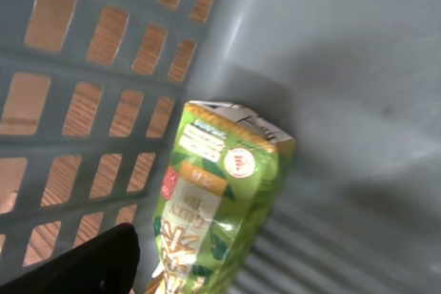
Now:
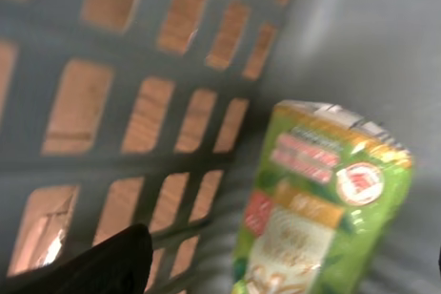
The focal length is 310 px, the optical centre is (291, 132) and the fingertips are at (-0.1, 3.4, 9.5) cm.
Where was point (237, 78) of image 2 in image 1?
[163, 81]
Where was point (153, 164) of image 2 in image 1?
[91, 146]
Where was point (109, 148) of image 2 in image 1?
[50, 134]
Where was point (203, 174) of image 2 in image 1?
[137, 155]
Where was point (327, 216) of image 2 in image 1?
[216, 186]
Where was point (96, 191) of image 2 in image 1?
[41, 165]
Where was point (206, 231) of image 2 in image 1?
[142, 201]
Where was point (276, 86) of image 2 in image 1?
[200, 85]
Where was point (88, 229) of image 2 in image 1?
[36, 194]
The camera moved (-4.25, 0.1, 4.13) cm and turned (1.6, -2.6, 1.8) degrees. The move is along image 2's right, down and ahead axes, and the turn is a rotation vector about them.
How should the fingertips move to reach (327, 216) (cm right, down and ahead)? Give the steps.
Match in image 1: (216, 186)
Lens distortion: small
Without the rotation = (216, 186) rotated by (-1.6, 2.6, -1.8) degrees = (232, 196)
Shift in x = 232 − 327 = -95 px
Pixels from centre = 232 − 291 = -59 px
Depth = (focal length × move right − pixels from centre × move ahead) / shift = (310 × (-4.25) − (-59) × 4.13) / (-95) = (-1317.5 − (-243.67)) / (-95) = -1073.83 / (-95) = 11.3 cm
Right of the camera = (x − centre x) × depth / focal length = (327 − 291) × 11.3 / 310 = 1.3 cm
Down from the camera = (y − centre y) × depth / focal length = (216 − 132) × 11.3 / 310 = 3.1 cm
From the fingertips = (right, down, depth) − fingertips = (1.3, 3.1, 11.3) − (-0.1, 3.4, 9.5) = (1.4, -0.3, 1.8) cm
Between the fingers? no
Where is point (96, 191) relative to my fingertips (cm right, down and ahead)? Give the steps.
Match in image 1: (41, 165)
Lens distortion: small, but the shift is too small to rely on once the turn is undone
Estimated depth ≈ 9.3 cm
Right of the camera = (x − centre x) × depth / focal length = (96 − 291) × 9.3 / 310 = -5.9 cm
Down from the camera = (y − centre y) × depth / focal length = (191 − 132) × 9.3 / 310 = 1.8 cm
From the fingertips = (right, down, depth) − fingertips = (-5.9, 1.8, 9.3) − (-0.1, 3.4, 9.5) = (-5.8, -1.6, -0.2) cm
Between the fingers? no
